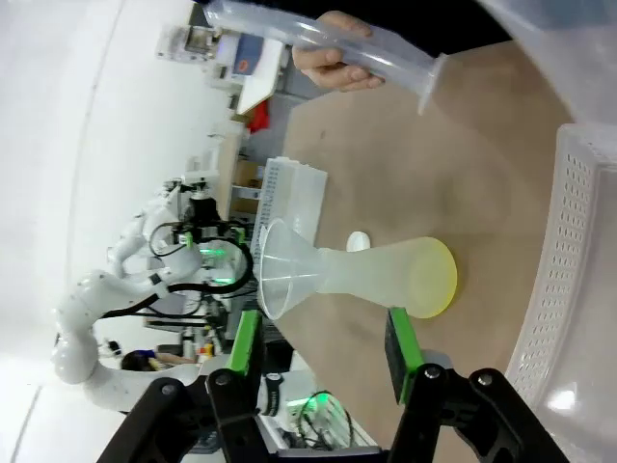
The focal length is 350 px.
How distant is pixel [339, 297] from pixel [258, 121], in cm?
396.1
distance camera pixel [258, 121]
Give it in cm.
419.9
Is pixel [172, 20] nearer than 600 cm to the camera or not?
yes
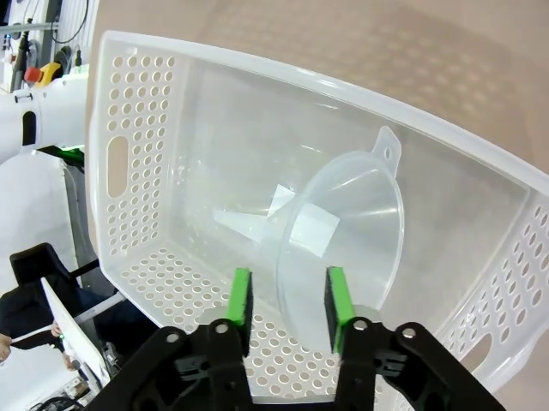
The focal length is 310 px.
How distant is pixel [436, 205] from pixel [509, 276], in cm?
6.3
distance camera pixel [509, 276]
Give it in cm.
13.7
Is pixel [259, 306] nearer than 50 cm to the camera or not?
yes
